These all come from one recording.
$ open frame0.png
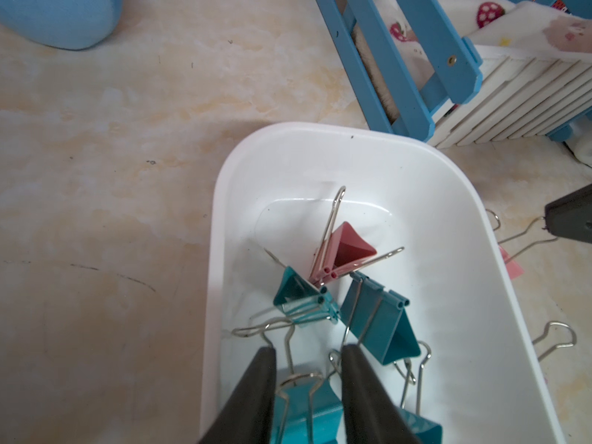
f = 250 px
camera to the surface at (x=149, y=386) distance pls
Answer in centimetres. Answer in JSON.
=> {"answer_cm": 13.8}
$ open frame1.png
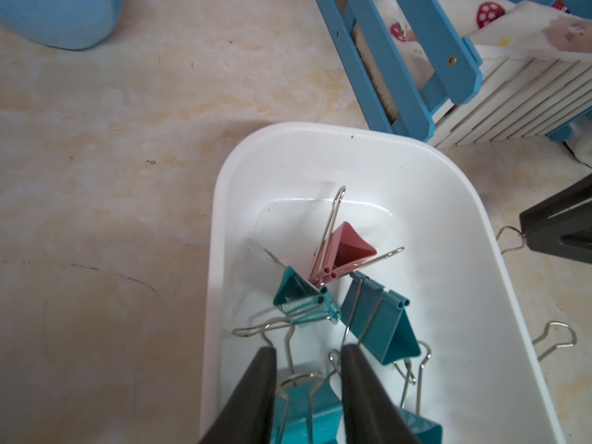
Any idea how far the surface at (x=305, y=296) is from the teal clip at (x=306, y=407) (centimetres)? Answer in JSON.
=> {"answer_cm": 5.6}
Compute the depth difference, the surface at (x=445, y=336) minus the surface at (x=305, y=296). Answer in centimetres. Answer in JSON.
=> {"answer_cm": 5.5}
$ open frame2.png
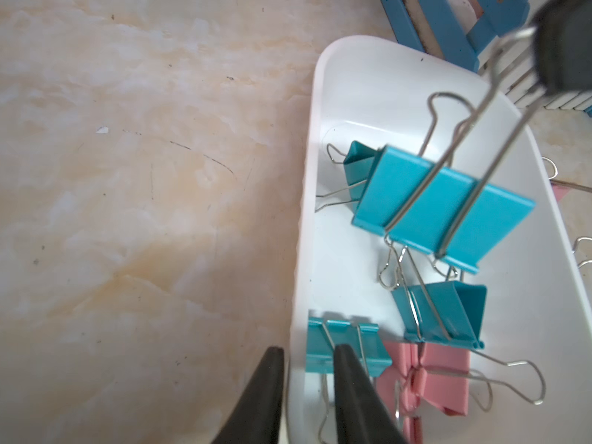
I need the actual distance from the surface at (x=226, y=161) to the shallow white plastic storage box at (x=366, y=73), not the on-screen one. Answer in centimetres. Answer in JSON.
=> {"answer_cm": 12.0}
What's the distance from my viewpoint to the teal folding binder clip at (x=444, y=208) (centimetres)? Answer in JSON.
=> {"answer_cm": 8.6}
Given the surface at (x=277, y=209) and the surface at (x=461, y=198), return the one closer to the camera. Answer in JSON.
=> {"answer": "surface at (x=461, y=198)"}
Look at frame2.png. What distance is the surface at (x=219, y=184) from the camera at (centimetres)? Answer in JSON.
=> {"answer_cm": 17.6}
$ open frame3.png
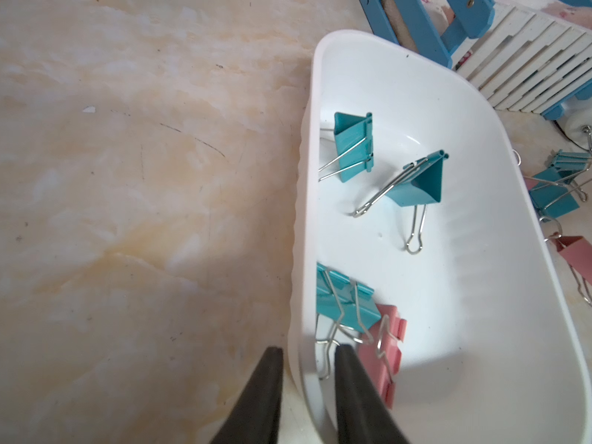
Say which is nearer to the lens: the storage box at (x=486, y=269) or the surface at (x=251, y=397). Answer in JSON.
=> {"answer": "surface at (x=251, y=397)"}
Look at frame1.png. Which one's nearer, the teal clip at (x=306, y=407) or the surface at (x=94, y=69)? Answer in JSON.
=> {"answer": "teal clip at (x=306, y=407)"}
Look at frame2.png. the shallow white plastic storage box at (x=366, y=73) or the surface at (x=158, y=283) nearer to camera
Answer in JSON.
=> {"answer": "surface at (x=158, y=283)"}
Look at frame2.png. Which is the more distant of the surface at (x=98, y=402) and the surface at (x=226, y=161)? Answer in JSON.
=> {"answer": "surface at (x=226, y=161)"}
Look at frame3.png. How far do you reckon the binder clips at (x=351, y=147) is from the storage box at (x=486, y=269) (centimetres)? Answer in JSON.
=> {"answer_cm": 13.3}
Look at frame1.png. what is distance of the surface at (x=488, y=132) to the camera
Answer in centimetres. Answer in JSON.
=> {"answer_cm": 26.9}
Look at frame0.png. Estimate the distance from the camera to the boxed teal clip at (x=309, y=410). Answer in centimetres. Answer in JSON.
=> {"answer_cm": 12.6}
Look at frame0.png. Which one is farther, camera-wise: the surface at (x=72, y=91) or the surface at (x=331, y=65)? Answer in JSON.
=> {"answer": "surface at (x=331, y=65)"}
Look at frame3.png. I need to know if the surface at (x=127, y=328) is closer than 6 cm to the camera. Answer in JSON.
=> {"answer": false}
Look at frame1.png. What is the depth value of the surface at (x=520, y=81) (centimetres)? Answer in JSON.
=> {"answer_cm": 19.3}
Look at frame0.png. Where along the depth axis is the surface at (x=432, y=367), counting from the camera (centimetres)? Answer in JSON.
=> {"answer_cm": 17.6}
